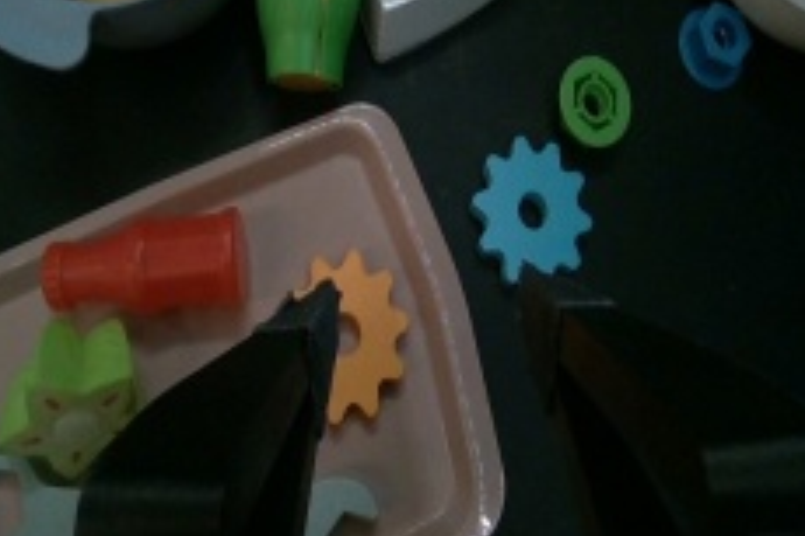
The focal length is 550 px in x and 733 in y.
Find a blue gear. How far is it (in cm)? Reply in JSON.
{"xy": [530, 208], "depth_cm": 25.3}
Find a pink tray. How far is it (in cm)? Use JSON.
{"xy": [425, 506], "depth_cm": 22.3}
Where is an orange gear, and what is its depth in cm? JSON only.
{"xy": [365, 341], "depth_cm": 22.6}
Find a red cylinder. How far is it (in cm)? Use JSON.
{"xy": [148, 264], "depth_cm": 20.9}
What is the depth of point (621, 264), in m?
0.250
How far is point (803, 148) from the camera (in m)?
0.270
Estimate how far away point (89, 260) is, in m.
0.209
